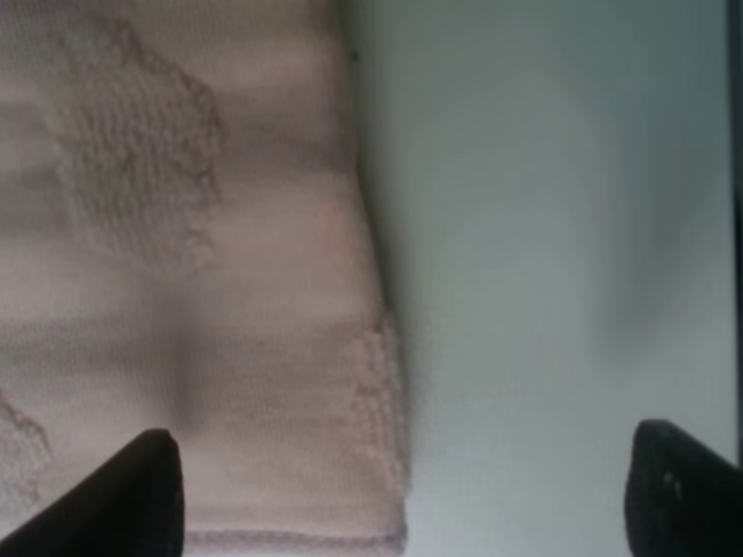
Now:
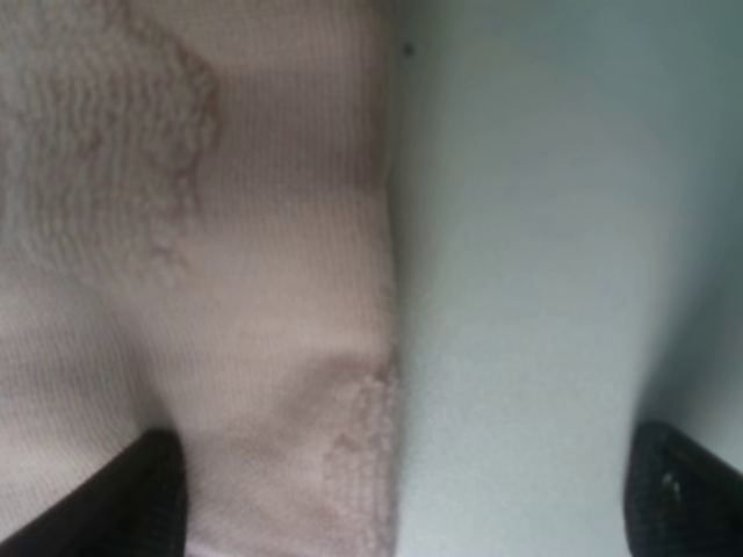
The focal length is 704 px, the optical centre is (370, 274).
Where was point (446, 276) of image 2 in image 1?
[408, 231]
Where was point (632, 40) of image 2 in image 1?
[533, 27]
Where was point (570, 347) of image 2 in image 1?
[514, 281]
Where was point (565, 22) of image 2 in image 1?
[479, 18]
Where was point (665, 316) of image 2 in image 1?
[588, 248]
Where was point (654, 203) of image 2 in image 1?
[567, 156]
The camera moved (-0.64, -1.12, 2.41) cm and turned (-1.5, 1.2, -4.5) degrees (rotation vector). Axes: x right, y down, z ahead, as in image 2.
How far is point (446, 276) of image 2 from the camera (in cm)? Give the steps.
In image 1: (408, 231)
Lens distortion: small
Without the rotation = (408, 231) rotated by (1.5, -1.2, 4.5) degrees = (397, 215)
Disparity in y = 215 - 276 = -61 px
Pixels from centre = 215 - 274 = -59 px
Depth = (focal length × move down - pixels from centre × move ahead) / disparity = (704 × (-1.12) - (-59) × 2.41) / (-61) = (-788.48 - (-142.19)) / (-61) = -646.29 / (-61) = 10.6 cm
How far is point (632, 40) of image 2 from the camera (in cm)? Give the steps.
In image 1: (533, 27)
Lens distortion: small
Without the rotation = (533, 27) rotated by (1.5, -1.2, 4.5) degrees = (539, 20)
Disparity in x = 539 - 632 = -93 px
Pixels from centre = 539 - 370 = 169 px
Depth = (focal length × move right - pixels from centre × move ahead) / disparity = (704 × (-0.64) - 169 × 2.41) / (-93) = (-450.56 - 407.29) / (-93) = -857.85 / (-93) = 9.2 cm
